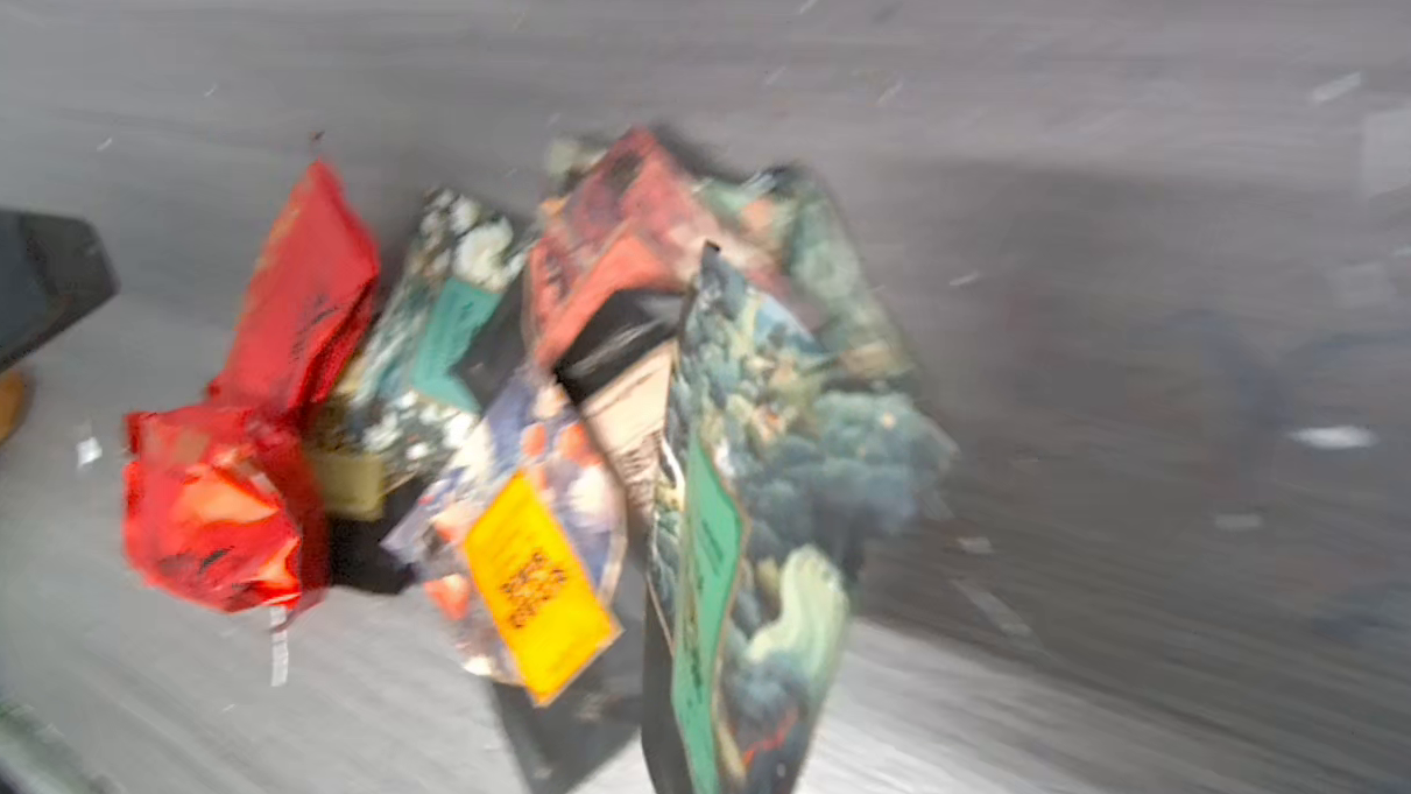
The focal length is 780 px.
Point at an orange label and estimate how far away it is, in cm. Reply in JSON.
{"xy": [530, 578], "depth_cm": 20.0}
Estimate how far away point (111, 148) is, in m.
0.34
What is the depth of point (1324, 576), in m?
0.15
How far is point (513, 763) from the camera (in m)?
0.22
